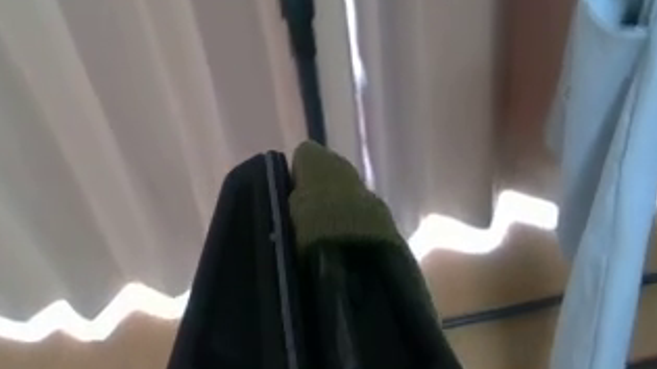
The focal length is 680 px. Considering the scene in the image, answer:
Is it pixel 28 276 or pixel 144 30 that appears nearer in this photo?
pixel 144 30

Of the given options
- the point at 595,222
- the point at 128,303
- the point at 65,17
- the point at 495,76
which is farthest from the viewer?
the point at 128,303

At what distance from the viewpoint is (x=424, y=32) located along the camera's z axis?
1055 millimetres

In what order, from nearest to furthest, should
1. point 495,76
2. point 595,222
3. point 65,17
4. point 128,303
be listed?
point 595,222 < point 65,17 < point 495,76 < point 128,303

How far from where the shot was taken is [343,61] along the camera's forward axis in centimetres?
105.8

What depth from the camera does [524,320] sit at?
1295 mm

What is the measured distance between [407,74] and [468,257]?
1.502ft

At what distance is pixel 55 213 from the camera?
1.16 m

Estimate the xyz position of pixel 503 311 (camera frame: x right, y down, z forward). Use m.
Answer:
(0.317, 0.235, 1.304)

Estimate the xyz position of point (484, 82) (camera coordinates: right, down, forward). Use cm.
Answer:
(24.7, -16.6, 115.4)

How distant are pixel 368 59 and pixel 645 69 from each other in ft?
1.75

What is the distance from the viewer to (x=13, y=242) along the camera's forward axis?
1.19 m

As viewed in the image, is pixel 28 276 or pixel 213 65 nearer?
pixel 213 65

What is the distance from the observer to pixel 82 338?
1387mm

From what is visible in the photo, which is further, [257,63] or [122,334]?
[122,334]

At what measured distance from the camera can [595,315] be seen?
0.76 meters

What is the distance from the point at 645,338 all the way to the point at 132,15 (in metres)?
1.01

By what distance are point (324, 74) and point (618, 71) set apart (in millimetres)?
539

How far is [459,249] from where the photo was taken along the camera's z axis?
1.41 m

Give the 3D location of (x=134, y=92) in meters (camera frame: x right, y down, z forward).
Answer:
(-0.301, -0.143, 1.024)

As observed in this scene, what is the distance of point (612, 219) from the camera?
68.6 cm

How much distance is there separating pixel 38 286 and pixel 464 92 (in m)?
0.88

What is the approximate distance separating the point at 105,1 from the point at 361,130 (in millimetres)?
470
